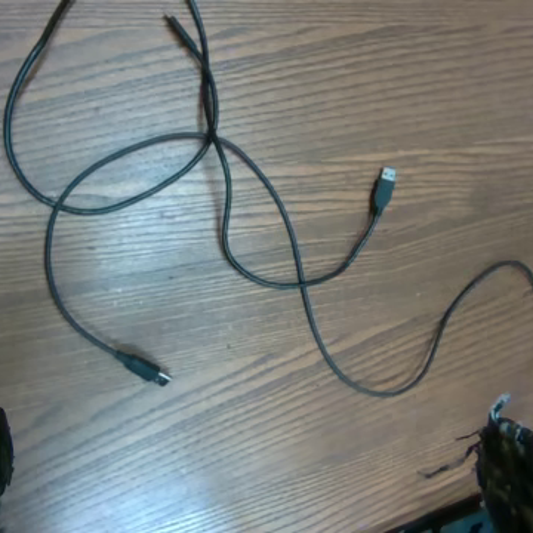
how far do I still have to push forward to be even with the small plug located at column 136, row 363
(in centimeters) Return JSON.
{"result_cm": 24.1}

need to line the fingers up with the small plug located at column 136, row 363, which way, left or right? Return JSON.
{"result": "left"}

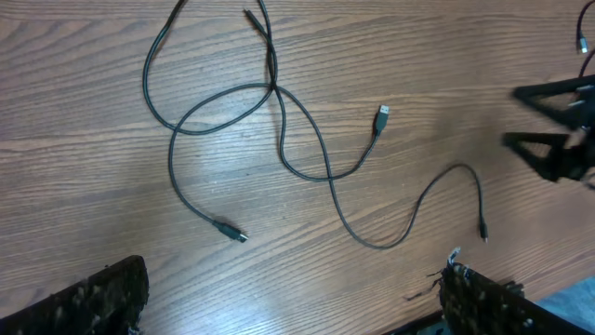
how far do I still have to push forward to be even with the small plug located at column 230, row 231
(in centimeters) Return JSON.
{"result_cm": 24.0}

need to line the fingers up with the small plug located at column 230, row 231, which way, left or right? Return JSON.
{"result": "left"}

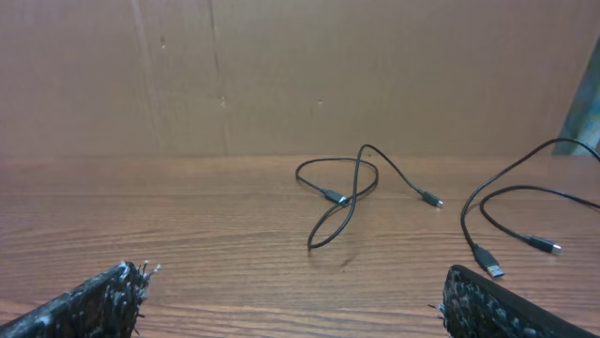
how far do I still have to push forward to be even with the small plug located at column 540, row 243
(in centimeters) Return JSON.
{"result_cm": 22.7}

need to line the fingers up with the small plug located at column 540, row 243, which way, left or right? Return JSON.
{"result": "right"}

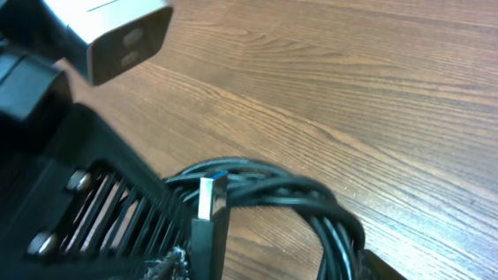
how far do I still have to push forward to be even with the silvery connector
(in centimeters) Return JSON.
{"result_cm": 4.6}

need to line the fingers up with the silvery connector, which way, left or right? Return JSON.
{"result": "left"}

